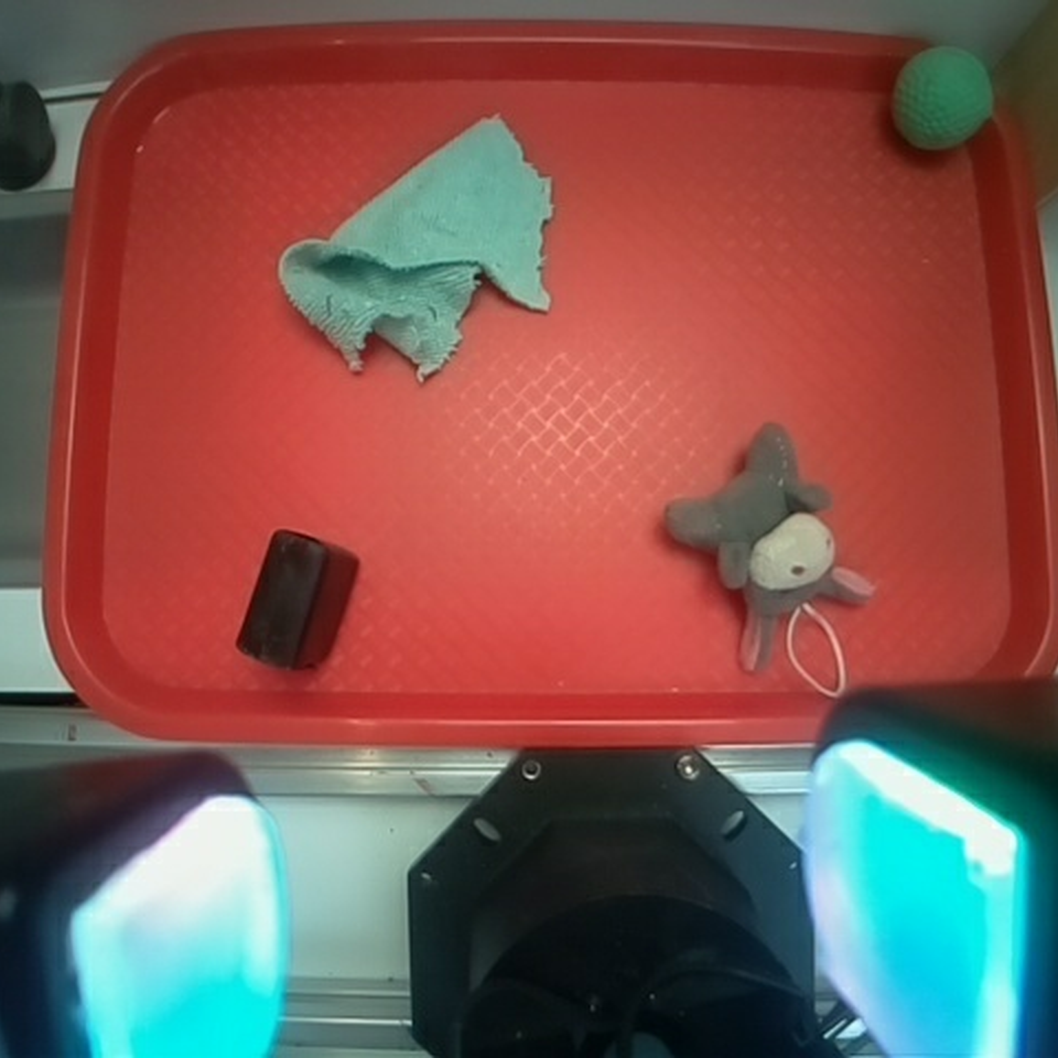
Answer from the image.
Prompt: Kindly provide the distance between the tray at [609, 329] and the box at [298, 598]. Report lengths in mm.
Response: Somewhere around 178 mm.

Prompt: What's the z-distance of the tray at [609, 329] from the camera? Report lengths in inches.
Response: I'd say 12.9 in.

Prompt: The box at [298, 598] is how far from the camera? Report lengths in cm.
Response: Around 27.0 cm.

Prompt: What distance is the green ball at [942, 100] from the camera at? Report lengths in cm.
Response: About 30.8 cm.

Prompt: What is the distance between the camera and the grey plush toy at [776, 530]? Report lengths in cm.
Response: Roughly 28.2 cm from the viewpoint.

